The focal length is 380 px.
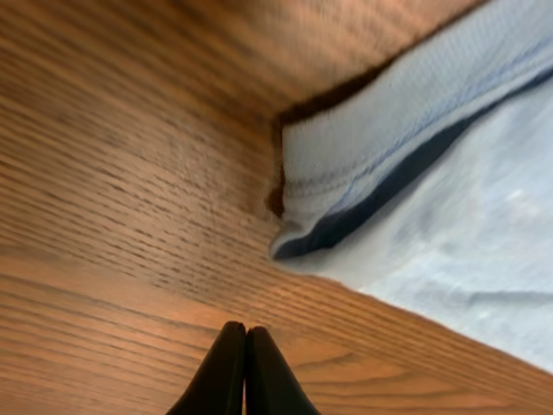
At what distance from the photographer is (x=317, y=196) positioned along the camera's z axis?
107mm

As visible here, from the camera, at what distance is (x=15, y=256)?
4.51 inches

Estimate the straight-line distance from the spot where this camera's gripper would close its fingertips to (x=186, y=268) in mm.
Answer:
38

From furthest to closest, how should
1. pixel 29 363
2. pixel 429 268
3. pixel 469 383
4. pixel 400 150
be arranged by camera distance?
1. pixel 469 383
2. pixel 29 363
3. pixel 429 268
4. pixel 400 150

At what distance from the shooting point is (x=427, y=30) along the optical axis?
87 millimetres

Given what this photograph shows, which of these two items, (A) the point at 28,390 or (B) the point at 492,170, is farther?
(A) the point at 28,390

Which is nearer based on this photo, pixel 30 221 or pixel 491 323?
pixel 30 221

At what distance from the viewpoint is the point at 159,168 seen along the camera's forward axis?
0.101 metres

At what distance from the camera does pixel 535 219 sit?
11.9 centimetres

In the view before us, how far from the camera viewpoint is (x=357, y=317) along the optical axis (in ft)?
0.466

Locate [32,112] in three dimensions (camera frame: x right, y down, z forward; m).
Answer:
(-0.061, -0.024, 0.089)

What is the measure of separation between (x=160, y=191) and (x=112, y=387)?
0.108 meters

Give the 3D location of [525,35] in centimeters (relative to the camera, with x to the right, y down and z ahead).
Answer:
(5.6, -3.9, 8.9)

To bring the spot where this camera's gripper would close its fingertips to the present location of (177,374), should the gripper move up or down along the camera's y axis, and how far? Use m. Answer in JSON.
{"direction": "down", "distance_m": 0.037}

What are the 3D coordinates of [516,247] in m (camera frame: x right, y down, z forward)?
(0.076, 0.013, 0.125)

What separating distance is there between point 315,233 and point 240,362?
1.99 inches

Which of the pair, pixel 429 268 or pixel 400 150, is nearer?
pixel 400 150

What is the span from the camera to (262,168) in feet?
0.339

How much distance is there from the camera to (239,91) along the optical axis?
0.091 meters

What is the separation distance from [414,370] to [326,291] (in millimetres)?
67

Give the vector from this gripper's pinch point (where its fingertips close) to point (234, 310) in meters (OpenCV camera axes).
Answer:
(-0.007, 0.004, 0.041)

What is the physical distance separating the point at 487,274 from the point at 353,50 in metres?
0.091

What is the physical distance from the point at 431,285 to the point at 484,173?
1.75 inches

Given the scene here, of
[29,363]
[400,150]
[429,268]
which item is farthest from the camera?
[29,363]

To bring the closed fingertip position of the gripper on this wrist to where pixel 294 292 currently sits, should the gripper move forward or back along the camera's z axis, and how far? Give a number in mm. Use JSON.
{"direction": "forward", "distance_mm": 37}

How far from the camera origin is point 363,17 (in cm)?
8.4

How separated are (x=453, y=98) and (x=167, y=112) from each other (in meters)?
0.071
